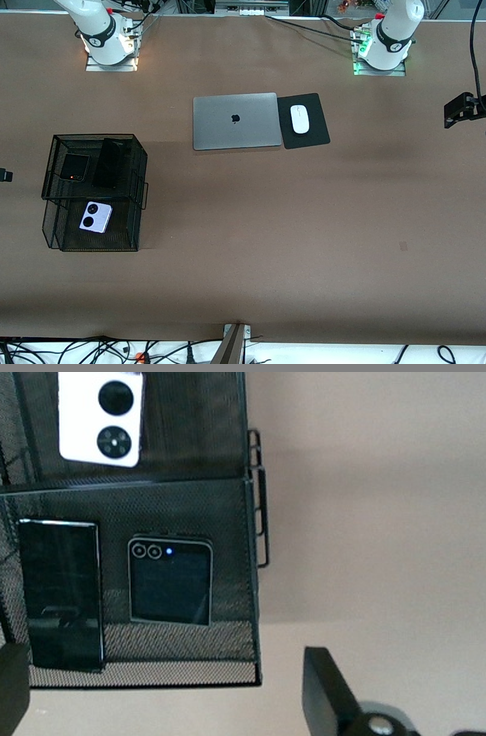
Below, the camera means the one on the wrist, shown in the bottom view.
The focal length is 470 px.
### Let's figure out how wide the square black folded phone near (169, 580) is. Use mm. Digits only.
70

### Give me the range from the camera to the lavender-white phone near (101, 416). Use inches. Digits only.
16.4

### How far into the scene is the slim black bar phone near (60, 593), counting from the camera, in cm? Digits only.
42.1

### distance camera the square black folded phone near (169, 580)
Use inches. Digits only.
15.8

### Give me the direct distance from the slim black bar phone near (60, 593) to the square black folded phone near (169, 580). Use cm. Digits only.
10.3

